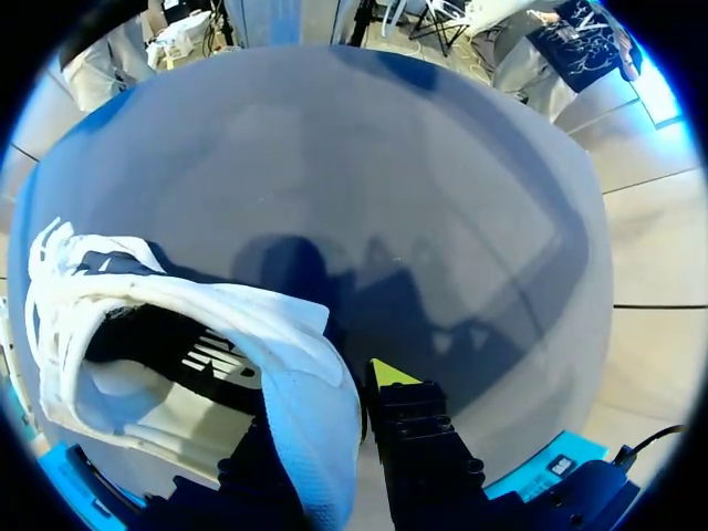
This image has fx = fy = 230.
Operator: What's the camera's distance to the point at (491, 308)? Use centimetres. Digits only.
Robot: 20.4
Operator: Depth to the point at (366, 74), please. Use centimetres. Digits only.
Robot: 19.5
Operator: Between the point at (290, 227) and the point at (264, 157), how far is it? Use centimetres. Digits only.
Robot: 6.8
